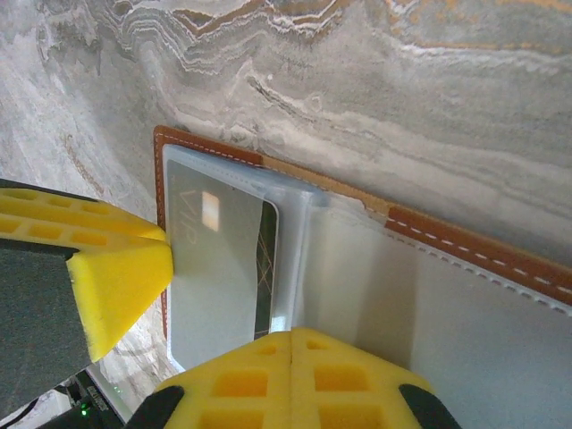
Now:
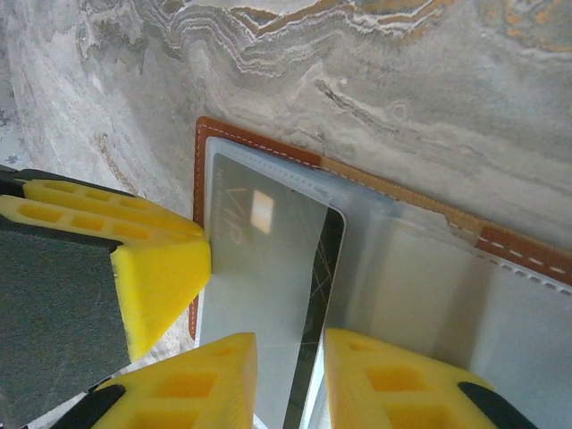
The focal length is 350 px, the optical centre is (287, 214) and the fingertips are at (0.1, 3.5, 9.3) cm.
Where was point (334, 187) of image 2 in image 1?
[269, 182]
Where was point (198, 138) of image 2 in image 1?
[157, 146]
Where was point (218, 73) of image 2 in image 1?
[166, 72]
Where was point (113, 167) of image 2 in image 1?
[80, 167]
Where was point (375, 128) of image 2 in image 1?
[298, 119]
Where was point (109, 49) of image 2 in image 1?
[68, 51]
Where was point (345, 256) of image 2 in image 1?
[282, 246]
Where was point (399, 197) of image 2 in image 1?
[328, 188]
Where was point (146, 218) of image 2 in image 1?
[106, 223]
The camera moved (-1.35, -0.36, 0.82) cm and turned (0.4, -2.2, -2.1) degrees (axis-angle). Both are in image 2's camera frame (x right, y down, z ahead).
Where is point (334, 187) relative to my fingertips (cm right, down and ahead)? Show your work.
Same point in image 1: (269, 182)
Lens distortion: small
Corrected for the turn = (269, 182) rotated by (-0.4, 2.2, 2.1) degrees = (284, 184)
Shift in x = 284 - 334 = -50 px
Pixels from centre = 284 - 287 = -3 px
Depth = (focal length * move right - pixels from centre * move ahead) / shift = (350 * (-1.35) - (-3) * 0.82) / (-50) = (-472.5 - (-2.46)) / (-50) = -470.04 / (-50) = 9.4 cm
Right of the camera = (x - centre x) * depth / focal length = (334 - 287) * 9.4 / 350 = 1.3 cm
Down from the camera = (y - centre y) * depth / focal length = (187 - 214) * 9.4 / 350 = -0.7 cm
From the fingertips = (right, down, depth) - fingertips = (1.3, -0.7, 9.4) - (0.1, 3.5, 9.3) = (1.2, -4.2, 0.1) cm
Between the fingers? no
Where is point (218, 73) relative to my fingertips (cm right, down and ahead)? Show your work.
Same point in image 1: (166, 72)
Lens distortion: small
Corrected for the turn = (166, 72) rotated by (-0.4, 2.2, 2.1) degrees = (186, 73)
Shift in x = 186 - 218 = -32 px
Pixels from centre = 186 - 287 = -101 px
Depth = (focal length * move right - pixels from centre * move ahead) / shift = (350 * (-1.35) - (-101) * 0.82) / (-32) = (-472.5 - (-82.82)) / (-32) = -389.68 / (-32) = 12.2 cm
Right of the camera = (x - centre x) * depth / focal length = (218 - 287) * 12.2 / 350 = -2.4 cm
Down from the camera = (y - centre y) * depth / focal length = (73 - 214) * 12.2 / 350 = -4.9 cm
From the fingertips = (right, down, depth) - fingertips = (-2.4, -4.9, 12.2) - (0.1, 3.5, 9.3) = (-2.5, -8.4, 2.9) cm
Between the fingers? no
